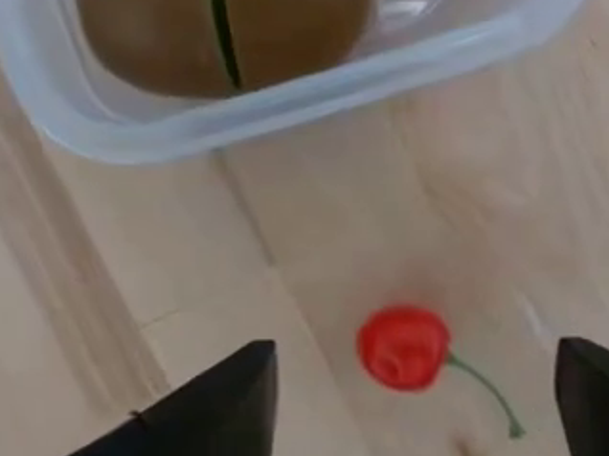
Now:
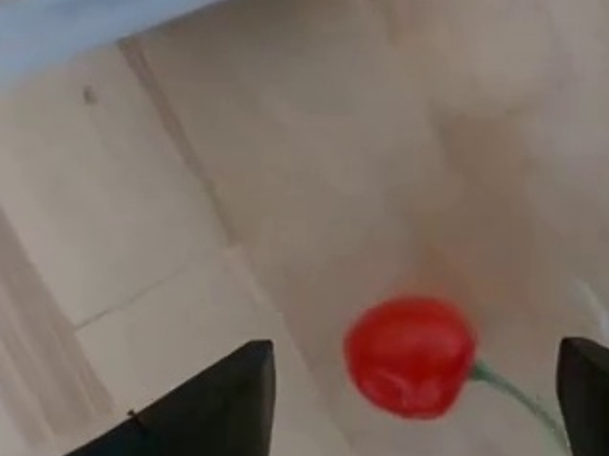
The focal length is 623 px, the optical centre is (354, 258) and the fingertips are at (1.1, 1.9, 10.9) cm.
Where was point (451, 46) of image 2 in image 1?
[441, 144]
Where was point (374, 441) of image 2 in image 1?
[372, 408]
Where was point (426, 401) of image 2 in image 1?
[413, 378]
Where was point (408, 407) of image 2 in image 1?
[400, 382]
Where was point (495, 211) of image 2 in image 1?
[463, 247]
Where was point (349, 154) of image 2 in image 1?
[363, 206]
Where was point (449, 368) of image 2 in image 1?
[431, 355]
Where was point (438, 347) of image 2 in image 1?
[424, 339]
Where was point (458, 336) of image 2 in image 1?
[439, 331]
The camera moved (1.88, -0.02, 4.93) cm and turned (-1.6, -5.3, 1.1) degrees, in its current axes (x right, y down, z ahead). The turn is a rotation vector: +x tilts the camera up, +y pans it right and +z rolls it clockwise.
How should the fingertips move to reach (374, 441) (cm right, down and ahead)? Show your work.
Same point in image 1: (372, 408)
Lens distortion: small
Without the rotation = (372, 408) rotated by (1.6, 5.3, -1.1) degrees = (432, 390)
Shift in x = 432 − 374 = 58 px
Pixels from centre = 432 − 354 = 78 px
Depth = (focal length × move right − pixels from centre × move ahead) / shift = (623 × 1.88 − 78 × 4.93) / 58 = (1171.24 − 384.54) / 58 = 786.7 / 58 = 13.6 cm
Right of the camera = (x − centre x) × depth / focal length = (374 − 354) × 13.6 / 623 = 0.4 cm
Down from the camera = (y − centre y) × depth / focal length = (441 − 258) × 13.6 / 623 = 4.0 cm
Offset = (right, down, depth) − fingertips = (0.4, 4.0, 13.6) − (1.1, 1.9, 10.9) = (-0.7, 2.1, 2.7) cm
Would closing now pinch that exact spot? no
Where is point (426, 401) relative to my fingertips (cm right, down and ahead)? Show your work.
Same point in image 1: (413, 378)
Lens distortion: small
Without the rotation = (413, 378) rotated by (1.6, 5.3, -1.1) degrees = (474, 360)
Shift in x = 474 − 426 = 48 px
Pixels from centre = 474 − 354 = 120 px
Depth = (focal length × move right − pixels from centre × move ahead) / shift = (623 × 1.88 − 120 × 4.93) / 48 = (1171.24 − 591.6) / 48 = 579.64 / 48 = 12.1 cm
Right of the camera = (x − centre x) × depth / focal length = (426 − 354) × 12.1 / 623 = 1.4 cm
Down from the camera = (y − centre y) × depth / focal length = (401 − 258) × 12.1 / 623 = 2.8 cm
Offset = (right, down, depth) − fingertips = (1.4, 2.8, 12.1) − (1.1, 1.9, 10.9) = (0.3, 0.9, 1.2) cm
Would closing now pinch that exact spot? maybe
